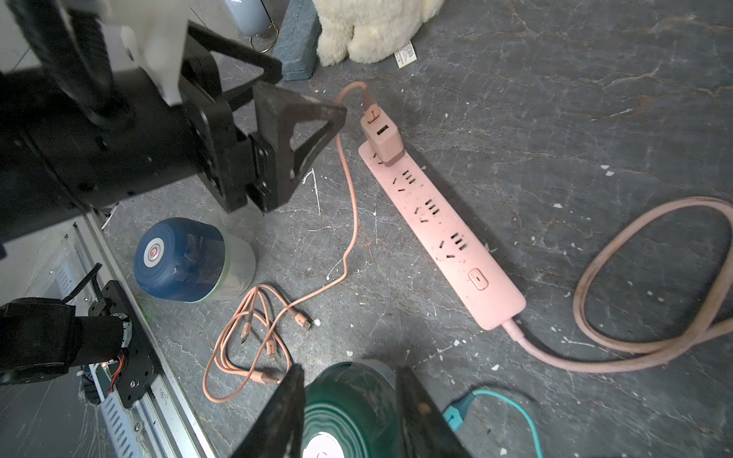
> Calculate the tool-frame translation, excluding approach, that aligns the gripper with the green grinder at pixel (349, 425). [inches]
0.1 left; 3.5 down
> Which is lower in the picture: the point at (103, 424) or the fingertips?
the point at (103, 424)
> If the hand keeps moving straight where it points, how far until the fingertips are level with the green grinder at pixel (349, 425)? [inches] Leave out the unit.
1.2
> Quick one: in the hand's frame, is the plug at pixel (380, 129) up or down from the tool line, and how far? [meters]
0.057 up
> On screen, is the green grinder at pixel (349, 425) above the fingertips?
no
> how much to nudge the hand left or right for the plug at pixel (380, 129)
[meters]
0.025 right
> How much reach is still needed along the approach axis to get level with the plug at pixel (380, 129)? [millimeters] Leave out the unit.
209
